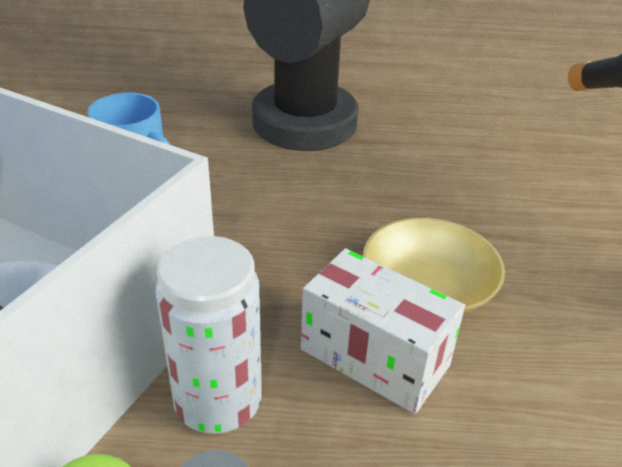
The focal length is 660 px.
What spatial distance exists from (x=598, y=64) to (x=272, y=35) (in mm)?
364

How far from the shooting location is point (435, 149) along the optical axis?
87.0 centimetres

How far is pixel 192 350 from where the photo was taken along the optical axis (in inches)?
18.01

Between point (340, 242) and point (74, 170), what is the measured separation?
0.281m

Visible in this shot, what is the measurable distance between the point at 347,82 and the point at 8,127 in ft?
1.764

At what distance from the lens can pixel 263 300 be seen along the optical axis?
0.641m

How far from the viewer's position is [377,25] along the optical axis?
3.941 ft

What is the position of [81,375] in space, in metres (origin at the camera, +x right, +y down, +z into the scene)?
(-0.163, 0.101, 0.468)

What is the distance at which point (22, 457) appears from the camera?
43.9 cm

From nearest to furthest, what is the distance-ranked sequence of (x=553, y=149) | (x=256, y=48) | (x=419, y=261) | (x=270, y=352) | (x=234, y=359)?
(x=234, y=359) → (x=270, y=352) → (x=419, y=261) → (x=553, y=149) → (x=256, y=48)

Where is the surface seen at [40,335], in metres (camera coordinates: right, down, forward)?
(-0.171, 0.064, 0.415)

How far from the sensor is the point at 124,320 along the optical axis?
0.494 metres

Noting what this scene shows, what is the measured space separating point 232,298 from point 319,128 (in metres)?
0.440

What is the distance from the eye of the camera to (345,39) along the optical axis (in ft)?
3.762

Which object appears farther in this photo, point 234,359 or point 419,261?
point 419,261

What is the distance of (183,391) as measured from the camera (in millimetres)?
494

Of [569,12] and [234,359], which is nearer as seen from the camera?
[234,359]

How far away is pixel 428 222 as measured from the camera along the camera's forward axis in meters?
0.698

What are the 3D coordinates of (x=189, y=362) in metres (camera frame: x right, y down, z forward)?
(-0.086, 0.091, 0.467)

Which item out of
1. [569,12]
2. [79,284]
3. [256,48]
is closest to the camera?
[79,284]

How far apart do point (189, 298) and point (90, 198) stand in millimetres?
242

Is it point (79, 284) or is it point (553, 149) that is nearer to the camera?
point (79, 284)

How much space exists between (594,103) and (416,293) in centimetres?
60.8
